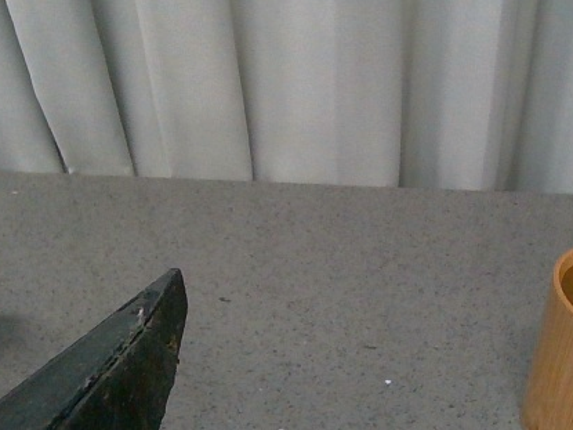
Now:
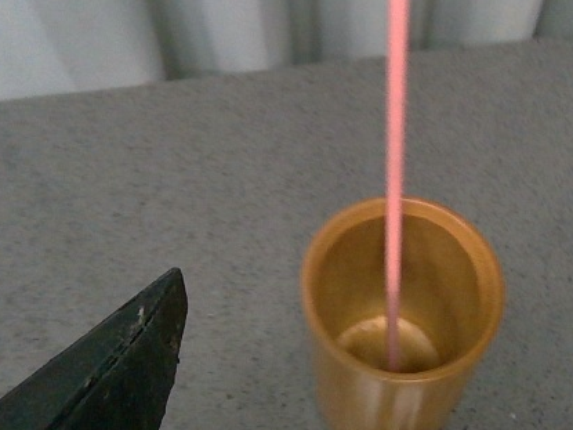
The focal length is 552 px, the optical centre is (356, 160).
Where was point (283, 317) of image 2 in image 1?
[494, 360]
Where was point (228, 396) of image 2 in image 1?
[450, 405]
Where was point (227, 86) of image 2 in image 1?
[447, 196]
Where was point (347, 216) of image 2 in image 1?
out of view
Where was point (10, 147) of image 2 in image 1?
[290, 211]
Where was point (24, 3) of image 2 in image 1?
[329, 114]
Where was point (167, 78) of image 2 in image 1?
[399, 186]
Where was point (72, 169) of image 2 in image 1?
[333, 232]
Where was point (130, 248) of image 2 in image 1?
[375, 290]
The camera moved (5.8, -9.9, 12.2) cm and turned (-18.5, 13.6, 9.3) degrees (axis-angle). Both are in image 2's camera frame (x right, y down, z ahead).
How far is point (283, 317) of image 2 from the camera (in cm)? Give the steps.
In image 1: (494, 360)
Lens distortion: small
Corrected for the turn = (494, 360) rotated by (18.5, -13.6, -9.3) degrees = (370, 158)
Parallax in y = 158 - 317 = -159 px
Pixels from centre = 158 - 160 = -2 px
Depth = (focal length × move down - pixels from centre × move ahead) / parallax = (552 × (-9.9) - (-2) × 12.2) / (-159) = (-5464.8 - (-24.4)) / (-159) = -5440.4 / (-159) = 34.2 cm
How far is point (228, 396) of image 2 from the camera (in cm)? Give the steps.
In image 1: (450, 405)
Lens distortion: small
Corrected for the turn = (450, 405) rotated by (18.5, -13.6, -9.3) degrees = (336, 204)
Parallax in y = 204 - 396 = -192 px
Pixels from centre = 204 - 160 = 44 px
Depth = (focal length × move down - pixels from centre × move ahead) / parallax = (552 × (-9.9) - 44 × 12.2) / (-192) = (-5464.8 - 536.8) / (-192) = -6001.6 / (-192) = 31.3 cm
